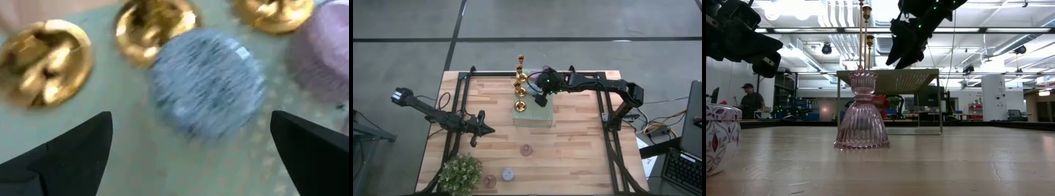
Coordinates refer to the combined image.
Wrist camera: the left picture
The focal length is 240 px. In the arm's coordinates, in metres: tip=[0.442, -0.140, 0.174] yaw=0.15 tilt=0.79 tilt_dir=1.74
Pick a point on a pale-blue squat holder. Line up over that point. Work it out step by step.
Pale-blue squat holder: pixel (207, 88)
Where the gripper would land: (197, 130)
Gap right in the picture ≈ 0.005 m
Gap up in the picture ≈ 0.020 m
Picture right, in the arm's axes = (cos(yaw), sin(yaw)) = (cos(0.15), sin(0.15)) = (0.989, 0.149)
Picture up, in the arm's axes = (-sin(yaw), cos(yaw)) = (-0.149, 0.989)
Move = gap right × picture right + gap up × picture up = 0.005 × (0.989, 0.149) + 0.020 × (-0.149, 0.989) = (0.002, 0.021) m
Goal = tip + move = (0.442, -0.140) + (0.002, 0.021) = (0.444, -0.119) m
Distance to move = √(0.002² + 0.021²) = 0.021 m
Lined up to begin with (within 0.02 m)? 0.021 ≥ 0.02, so no
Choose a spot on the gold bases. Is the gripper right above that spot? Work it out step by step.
Gold bases: pixel (45, 63)
Where the gripper would land: (197, 130)
Gap right in the picture ≈ -0.099 m
Gap up in the picture ≈ 0.049 m
Picture right, in the arm's axes = (cos(yaw), sin(yaw)) = (cos(0.15), sin(0.15)) = (0.989, 0.149)
Picture up, in the arm's axes = (-sin(yaw), cos(yaw)) = (-0.149, 0.989)
Move = gap right × picture right + gap up × picture up = -0.099 × (0.989, 0.149) + 0.049 × (-0.149, 0.989) = (-0.105, 0.034) m
Goal = tip + move = (0.442, -0.140) + (-0.105, 0.034) = (0.337, -0.106) m
Distance to move = √((-0.105)² + 0.034²) = 0.110 m
Lined up (within 0.02 m)? 0.110 ≥ 0.02, so no
